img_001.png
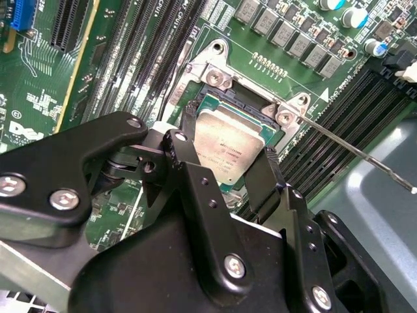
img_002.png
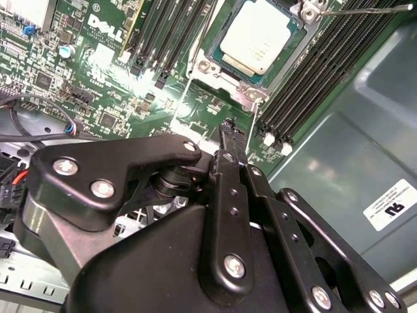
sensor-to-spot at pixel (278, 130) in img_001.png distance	153 mm.
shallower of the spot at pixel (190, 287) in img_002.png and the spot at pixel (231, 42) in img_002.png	The spot at pixel (190, 287) in img_002.png.
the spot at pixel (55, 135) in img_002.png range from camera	222 mm.
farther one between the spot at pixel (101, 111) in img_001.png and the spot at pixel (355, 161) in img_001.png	The spot at pixel (355, 161) in img_001.png.
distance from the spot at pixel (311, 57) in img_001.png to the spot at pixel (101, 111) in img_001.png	115 mm.
